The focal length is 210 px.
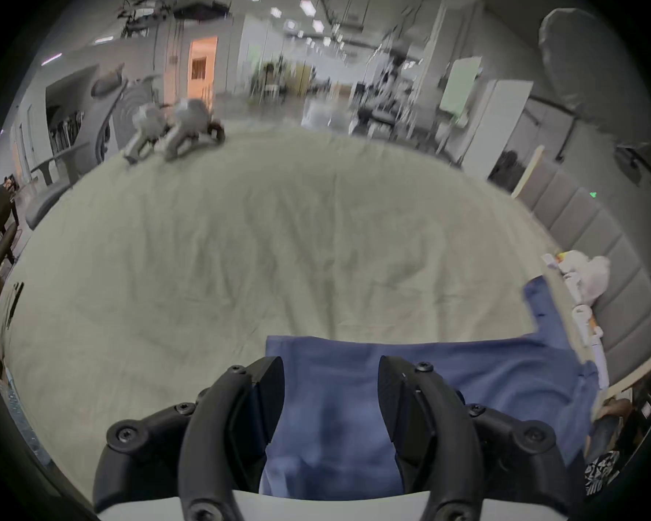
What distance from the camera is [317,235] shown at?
0.953ft

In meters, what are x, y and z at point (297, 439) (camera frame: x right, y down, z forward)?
(-0.023, 0.141, 0.123)

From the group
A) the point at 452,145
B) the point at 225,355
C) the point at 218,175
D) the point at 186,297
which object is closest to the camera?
the point at 225,355

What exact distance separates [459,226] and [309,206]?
337 mm

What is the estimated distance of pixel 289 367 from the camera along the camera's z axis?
0.539ft

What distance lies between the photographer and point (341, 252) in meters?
0.276

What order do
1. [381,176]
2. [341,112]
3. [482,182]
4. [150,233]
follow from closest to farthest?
1. [150,233]
2. [381,176]
3. [482,182]
4. [341,112]

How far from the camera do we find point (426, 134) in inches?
146.73

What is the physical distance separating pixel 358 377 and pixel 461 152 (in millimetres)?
3838

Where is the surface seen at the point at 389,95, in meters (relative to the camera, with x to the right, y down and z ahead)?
(1.089, -2.922, 2.812)

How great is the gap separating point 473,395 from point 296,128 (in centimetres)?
86.4

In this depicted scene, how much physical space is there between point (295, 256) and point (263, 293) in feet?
0.215

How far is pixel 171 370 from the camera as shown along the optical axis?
138 mm

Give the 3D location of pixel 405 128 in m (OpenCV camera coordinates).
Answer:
(1.589, -2.691, 3.482)

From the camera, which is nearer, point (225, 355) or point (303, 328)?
point (225, 355)

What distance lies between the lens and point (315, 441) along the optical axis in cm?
12.4

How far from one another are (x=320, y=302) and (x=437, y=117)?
457.8 cm

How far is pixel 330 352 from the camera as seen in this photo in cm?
18.1

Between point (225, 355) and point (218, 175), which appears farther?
point (218, 175)

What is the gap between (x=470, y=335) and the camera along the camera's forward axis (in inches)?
8.60

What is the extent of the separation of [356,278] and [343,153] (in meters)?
0.454

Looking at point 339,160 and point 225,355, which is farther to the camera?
point 339,160

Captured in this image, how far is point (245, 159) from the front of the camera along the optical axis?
435mm
